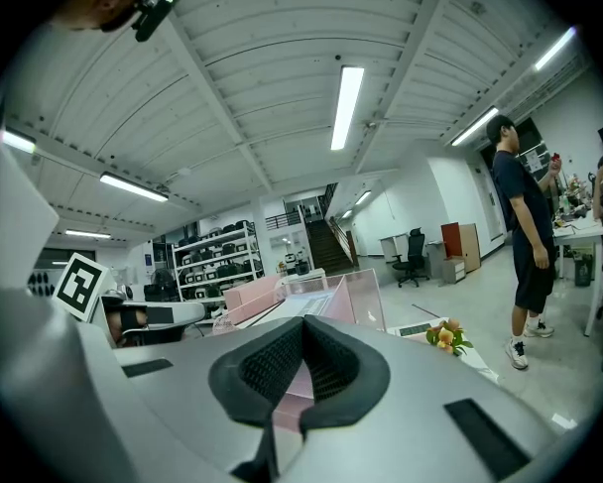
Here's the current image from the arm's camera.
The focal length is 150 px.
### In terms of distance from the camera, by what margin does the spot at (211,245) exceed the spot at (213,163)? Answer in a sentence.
It's 106 cm deeper.

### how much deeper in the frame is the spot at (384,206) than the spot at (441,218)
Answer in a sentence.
The spot at (384,206) is farther by 187 cm.

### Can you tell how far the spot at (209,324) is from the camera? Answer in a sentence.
That's 273 cm.

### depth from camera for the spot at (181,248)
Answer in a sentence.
That's 284 cm.

